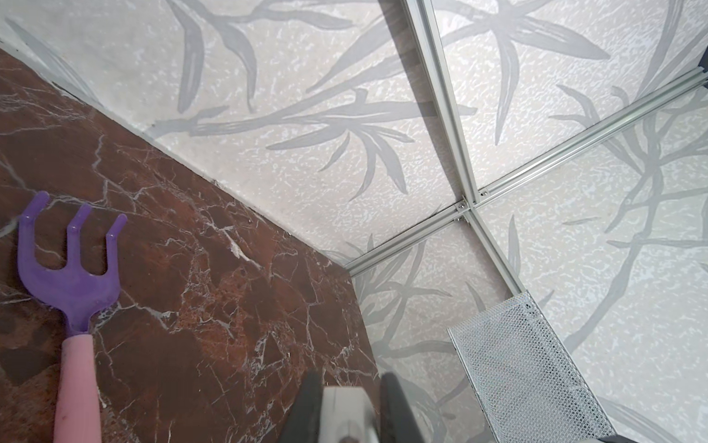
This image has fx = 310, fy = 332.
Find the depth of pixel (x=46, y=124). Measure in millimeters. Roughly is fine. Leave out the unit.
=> 300
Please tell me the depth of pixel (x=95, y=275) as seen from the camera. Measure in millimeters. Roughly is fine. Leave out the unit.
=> 274
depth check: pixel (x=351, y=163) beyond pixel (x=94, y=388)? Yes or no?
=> Yes.
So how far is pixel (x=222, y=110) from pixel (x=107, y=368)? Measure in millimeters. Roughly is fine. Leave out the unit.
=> 329
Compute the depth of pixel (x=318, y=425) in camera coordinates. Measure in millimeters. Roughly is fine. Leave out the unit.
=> 73
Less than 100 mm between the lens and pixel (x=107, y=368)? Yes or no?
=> No.
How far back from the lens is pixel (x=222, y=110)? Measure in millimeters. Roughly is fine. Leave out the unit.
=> 453
